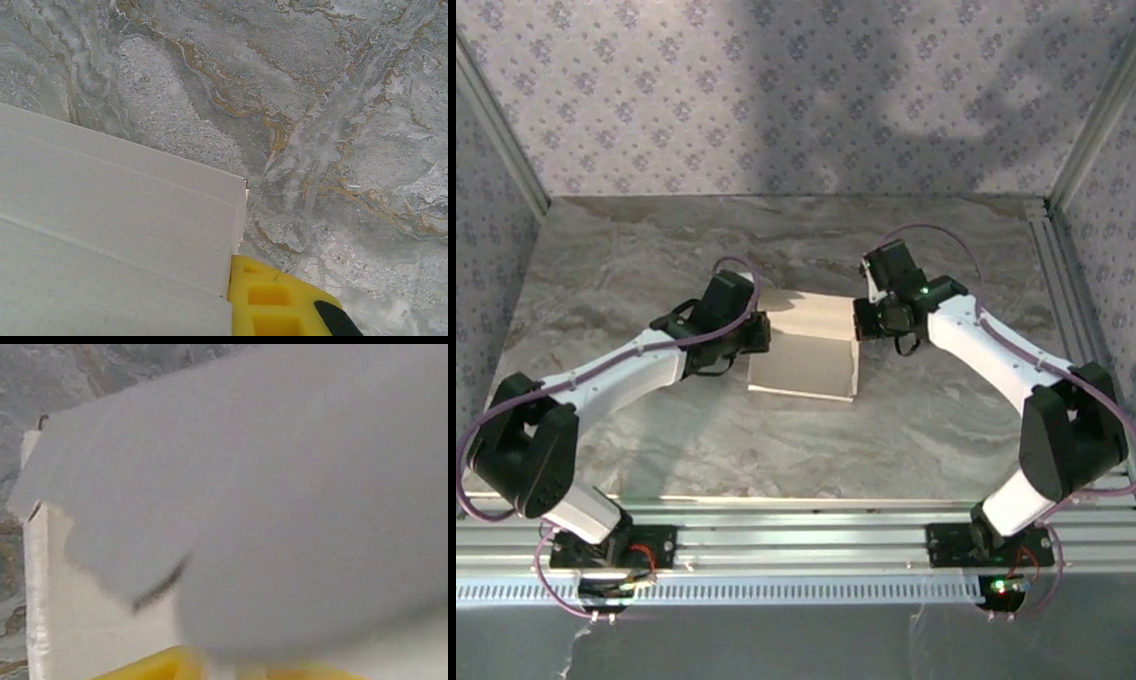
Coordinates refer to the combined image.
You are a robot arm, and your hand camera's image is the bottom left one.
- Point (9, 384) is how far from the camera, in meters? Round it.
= 0.19
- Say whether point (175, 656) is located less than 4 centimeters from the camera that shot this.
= no
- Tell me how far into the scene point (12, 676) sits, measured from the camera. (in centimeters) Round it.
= 19
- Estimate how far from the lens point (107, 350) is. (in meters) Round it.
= 0.21
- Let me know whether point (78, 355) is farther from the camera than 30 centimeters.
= no
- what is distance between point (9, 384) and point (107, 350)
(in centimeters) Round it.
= 4
